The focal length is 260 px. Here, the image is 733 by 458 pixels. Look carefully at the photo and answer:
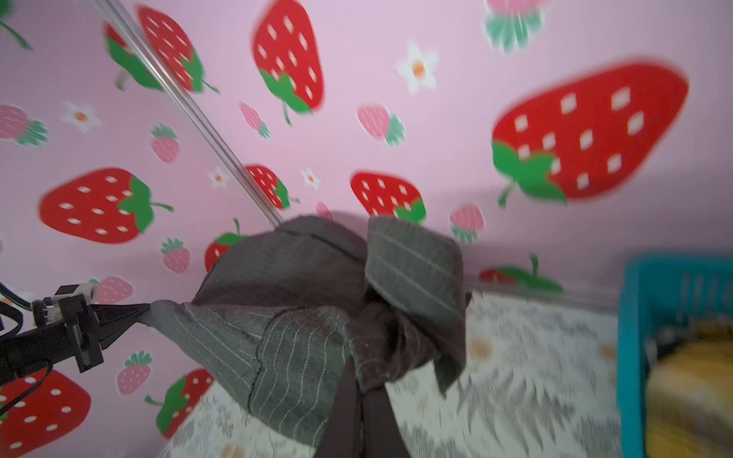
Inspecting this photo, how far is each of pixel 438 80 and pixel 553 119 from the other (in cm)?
15.3

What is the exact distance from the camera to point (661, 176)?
29.7cm

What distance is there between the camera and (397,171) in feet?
1.662

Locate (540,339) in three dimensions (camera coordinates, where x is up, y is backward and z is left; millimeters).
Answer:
(-178, -422, -291)

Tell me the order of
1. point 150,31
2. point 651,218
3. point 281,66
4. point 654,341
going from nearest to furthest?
1. point 654,341
2. point 651,218
3. point 281,66
4. point 150,31

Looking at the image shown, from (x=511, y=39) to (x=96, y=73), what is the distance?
2.778ft

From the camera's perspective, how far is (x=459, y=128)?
38.8 cm

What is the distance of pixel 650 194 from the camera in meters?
0.313

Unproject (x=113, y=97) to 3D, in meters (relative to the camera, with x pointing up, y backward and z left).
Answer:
(0.282, -0.611, 0.594)

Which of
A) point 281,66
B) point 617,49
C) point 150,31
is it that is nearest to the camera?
point 617,49

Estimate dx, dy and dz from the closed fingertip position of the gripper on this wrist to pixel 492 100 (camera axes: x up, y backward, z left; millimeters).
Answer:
(203, -246, -173)

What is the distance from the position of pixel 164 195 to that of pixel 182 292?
0.254m

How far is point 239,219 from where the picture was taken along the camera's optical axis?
2.719 feet

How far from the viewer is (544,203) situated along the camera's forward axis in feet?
1.288

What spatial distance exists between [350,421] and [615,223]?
17.95 inches

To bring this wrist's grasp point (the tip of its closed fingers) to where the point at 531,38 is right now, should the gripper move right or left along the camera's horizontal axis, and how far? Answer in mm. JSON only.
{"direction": "right", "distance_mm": 186}

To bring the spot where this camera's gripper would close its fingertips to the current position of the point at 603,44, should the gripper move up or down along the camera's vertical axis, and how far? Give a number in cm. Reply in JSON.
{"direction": "up", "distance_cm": 21.6}

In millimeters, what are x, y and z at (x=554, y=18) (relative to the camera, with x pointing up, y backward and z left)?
(196, -262, -196)

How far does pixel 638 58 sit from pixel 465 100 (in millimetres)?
166

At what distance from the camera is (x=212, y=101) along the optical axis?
0.670 metres

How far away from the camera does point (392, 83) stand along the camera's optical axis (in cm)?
39.8

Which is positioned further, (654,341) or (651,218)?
(651,218)

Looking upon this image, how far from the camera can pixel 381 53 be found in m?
0.377

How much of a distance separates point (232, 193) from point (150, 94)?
30.0cm

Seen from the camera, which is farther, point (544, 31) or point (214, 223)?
point (214, 223)

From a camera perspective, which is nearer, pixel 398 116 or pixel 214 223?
pixel 398 116

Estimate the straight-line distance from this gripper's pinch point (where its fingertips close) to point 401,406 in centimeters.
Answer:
43.7
